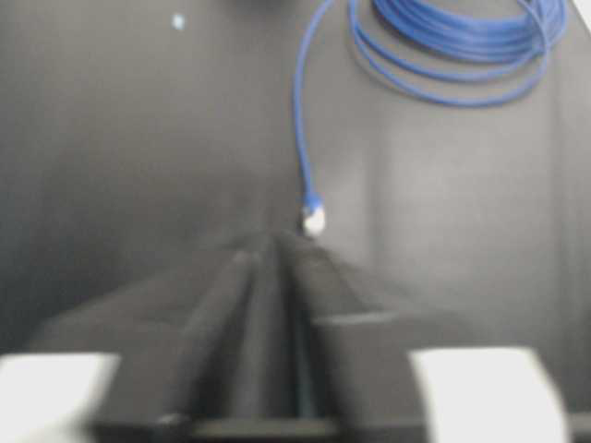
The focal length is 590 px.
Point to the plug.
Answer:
(315, 220)

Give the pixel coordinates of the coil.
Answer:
(462, 28)

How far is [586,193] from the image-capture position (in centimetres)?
34.8
